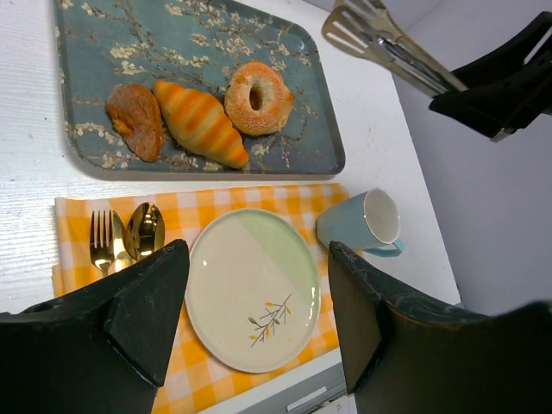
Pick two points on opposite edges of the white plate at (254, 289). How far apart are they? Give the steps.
Actual size ~ 21.0 cm
Edge pixels: (252, 209), (252, 373)
Size in pixels = 373 - 209 = 164 px
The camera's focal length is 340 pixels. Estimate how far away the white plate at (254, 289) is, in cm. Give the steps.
Depth = focal length * actual size / size in pixels = 340 * 21.0 / 164 = 43.5 cm
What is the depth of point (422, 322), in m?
0.059
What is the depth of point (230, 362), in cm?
39.5
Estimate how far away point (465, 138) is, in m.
0.794
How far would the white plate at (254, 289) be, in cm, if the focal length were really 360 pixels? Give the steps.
Depth = focal length * actual size / size in pixels = 360 * 21.0 / 164 = 46.1 cm
